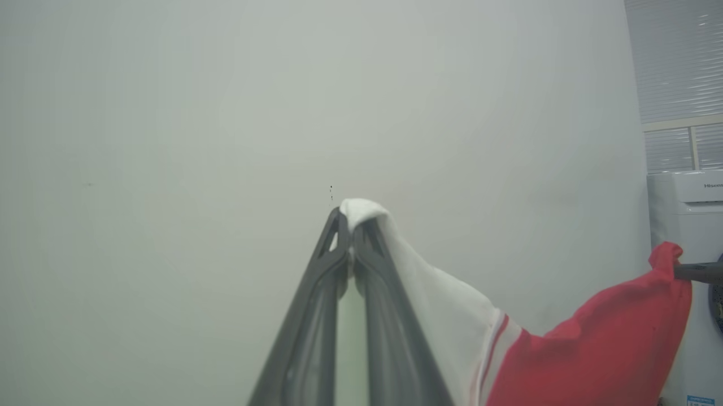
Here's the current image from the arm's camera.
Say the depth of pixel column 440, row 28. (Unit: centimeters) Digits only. 55.3
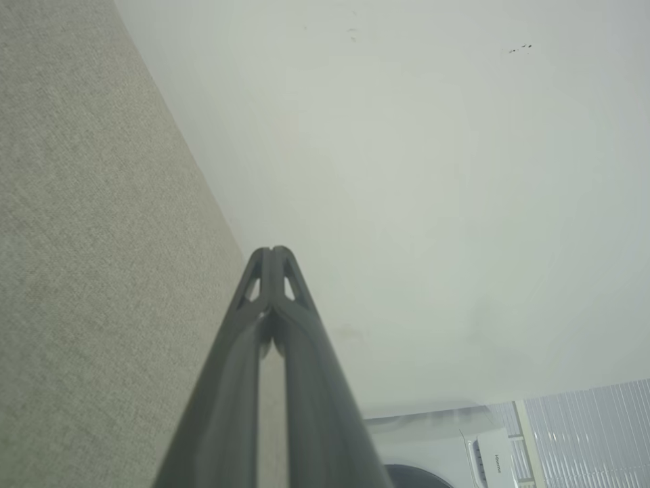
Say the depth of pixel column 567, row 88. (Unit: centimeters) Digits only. 59.6
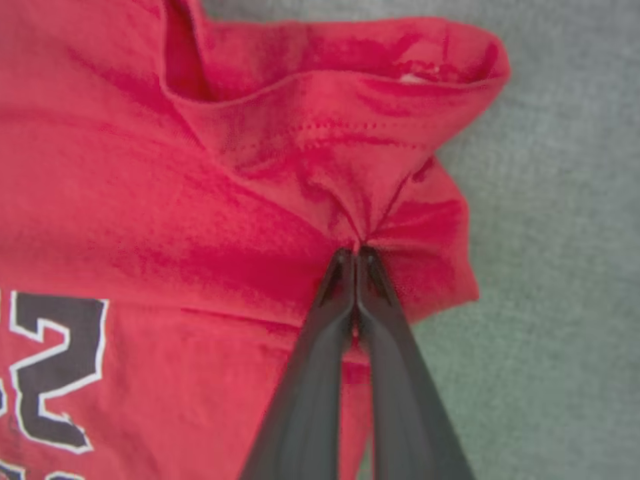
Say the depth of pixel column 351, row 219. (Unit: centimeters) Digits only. 10.4
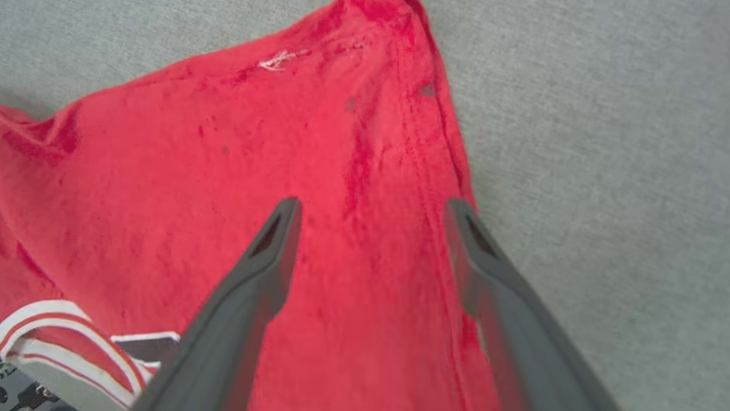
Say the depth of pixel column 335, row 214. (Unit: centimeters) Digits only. 18.2
